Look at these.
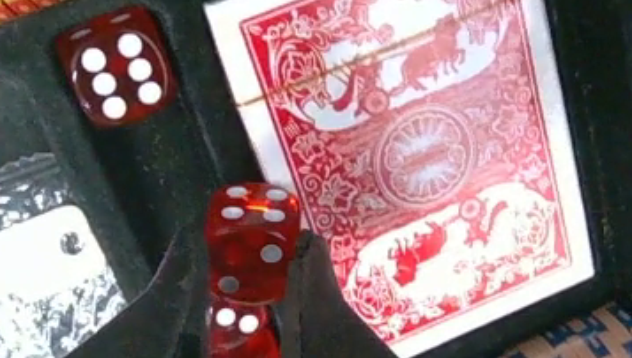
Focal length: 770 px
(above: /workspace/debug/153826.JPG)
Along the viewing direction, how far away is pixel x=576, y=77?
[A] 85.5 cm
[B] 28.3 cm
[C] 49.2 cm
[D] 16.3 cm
D
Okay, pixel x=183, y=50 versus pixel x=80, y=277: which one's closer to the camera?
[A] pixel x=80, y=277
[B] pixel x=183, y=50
B
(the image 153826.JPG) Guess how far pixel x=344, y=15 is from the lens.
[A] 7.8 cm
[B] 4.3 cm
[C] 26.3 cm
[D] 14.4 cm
D
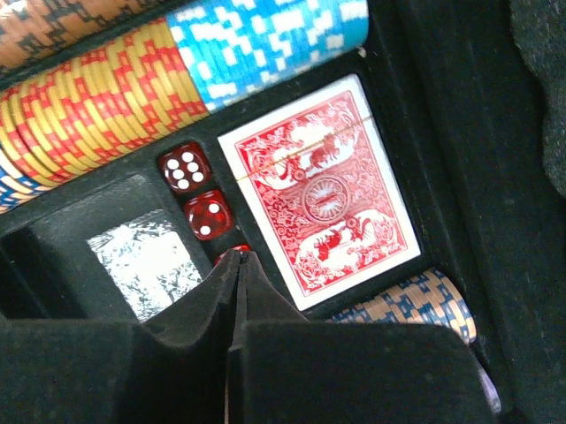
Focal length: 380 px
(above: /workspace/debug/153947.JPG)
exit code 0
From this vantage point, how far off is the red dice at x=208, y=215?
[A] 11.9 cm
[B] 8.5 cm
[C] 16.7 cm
C
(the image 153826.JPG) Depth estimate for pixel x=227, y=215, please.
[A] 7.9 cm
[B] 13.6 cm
B
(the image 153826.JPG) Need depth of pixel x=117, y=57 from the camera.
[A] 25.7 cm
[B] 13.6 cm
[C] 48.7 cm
B
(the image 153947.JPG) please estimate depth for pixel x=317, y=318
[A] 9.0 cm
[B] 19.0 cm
B
